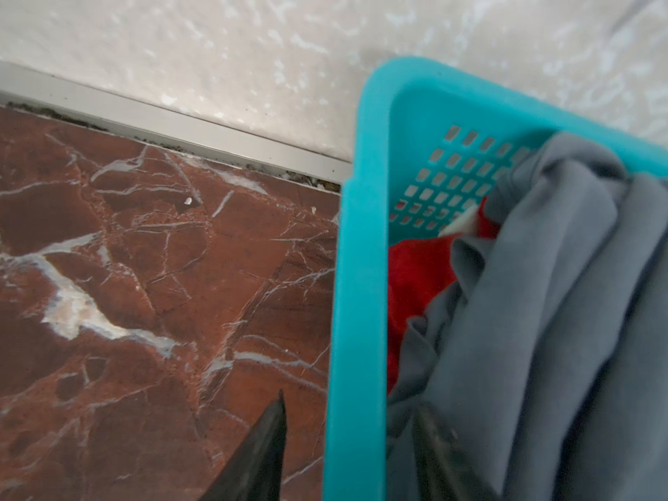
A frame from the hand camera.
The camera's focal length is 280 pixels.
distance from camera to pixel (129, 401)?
About 14.9 cm
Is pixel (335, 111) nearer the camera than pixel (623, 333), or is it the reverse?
Pixel (623, 333)
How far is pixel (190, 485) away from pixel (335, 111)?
About 22.6 cm
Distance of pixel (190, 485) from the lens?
About 14.6 cm
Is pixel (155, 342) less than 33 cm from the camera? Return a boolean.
True
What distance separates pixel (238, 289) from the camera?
About 17.7 cm
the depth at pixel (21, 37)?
About 17.9 cm
